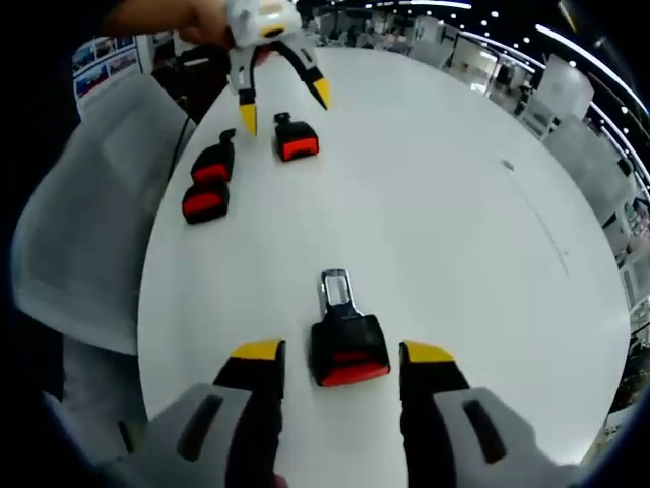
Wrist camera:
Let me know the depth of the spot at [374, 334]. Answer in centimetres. 12.7 centimetres
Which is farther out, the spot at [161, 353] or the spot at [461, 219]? The spot at [461, 219]
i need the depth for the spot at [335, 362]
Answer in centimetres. 11.7 centimetres
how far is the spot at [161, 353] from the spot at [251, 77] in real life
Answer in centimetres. 32.0 centimetres
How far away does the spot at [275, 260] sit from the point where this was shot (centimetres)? 18.6 centimetres
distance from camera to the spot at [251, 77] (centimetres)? 19.0 centimetres
